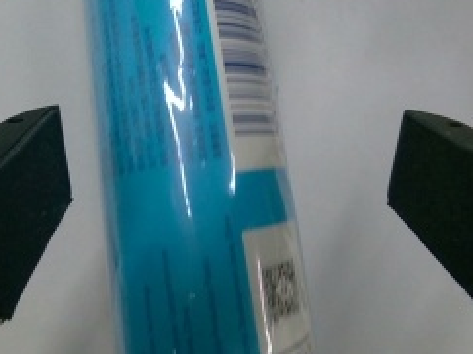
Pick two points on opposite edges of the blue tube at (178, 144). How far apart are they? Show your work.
True size ≈ 5.2 cm
Opposite edges: (101, 152), (279, 134)
Size in the image = √((279 - 101)² + (152 - 134)²) = 179 px
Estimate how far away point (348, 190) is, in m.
0.169
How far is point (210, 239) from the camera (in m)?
0.107
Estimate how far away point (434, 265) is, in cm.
16.7
